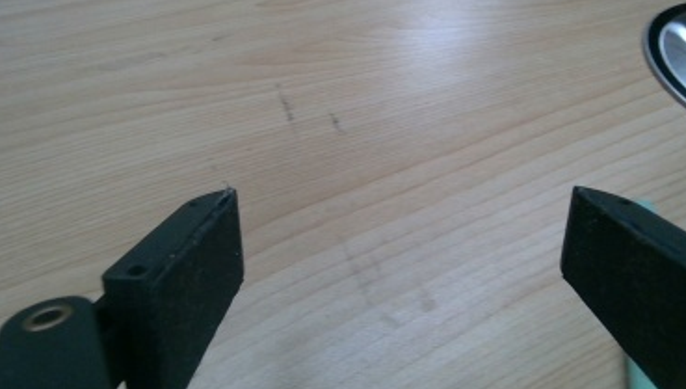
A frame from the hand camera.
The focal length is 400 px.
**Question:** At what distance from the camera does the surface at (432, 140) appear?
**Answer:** That's 19.7 centimetres.

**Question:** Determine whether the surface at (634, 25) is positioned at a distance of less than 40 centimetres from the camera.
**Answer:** yep

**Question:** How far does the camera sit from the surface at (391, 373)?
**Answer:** Its depth is about 13.9 centimetres.

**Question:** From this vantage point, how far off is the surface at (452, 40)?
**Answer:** I'd say 24.2 centimetres.

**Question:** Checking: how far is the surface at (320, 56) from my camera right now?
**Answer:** Its depth is about 23.3 centimetres.

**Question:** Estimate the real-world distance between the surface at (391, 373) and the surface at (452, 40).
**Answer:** I'd say 19.3 centimetres.

